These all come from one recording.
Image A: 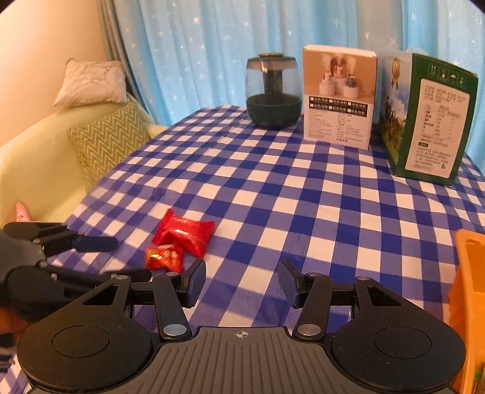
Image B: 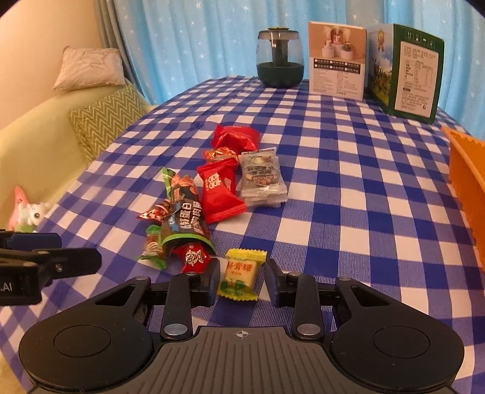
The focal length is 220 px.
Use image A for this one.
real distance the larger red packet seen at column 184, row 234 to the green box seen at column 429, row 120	37 cm
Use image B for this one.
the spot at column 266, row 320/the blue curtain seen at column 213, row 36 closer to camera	the spot at column 266, row 320
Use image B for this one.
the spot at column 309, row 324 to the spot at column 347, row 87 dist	54 cm
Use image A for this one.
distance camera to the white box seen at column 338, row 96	36 cm
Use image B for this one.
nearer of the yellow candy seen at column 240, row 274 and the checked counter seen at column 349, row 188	the yellow candy
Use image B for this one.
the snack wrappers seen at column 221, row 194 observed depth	21 cm
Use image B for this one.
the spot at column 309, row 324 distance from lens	6 cm
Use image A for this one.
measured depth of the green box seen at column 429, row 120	24 cm
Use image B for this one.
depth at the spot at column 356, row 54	37 cm
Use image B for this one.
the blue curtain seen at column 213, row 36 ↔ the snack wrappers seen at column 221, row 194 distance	95 cm
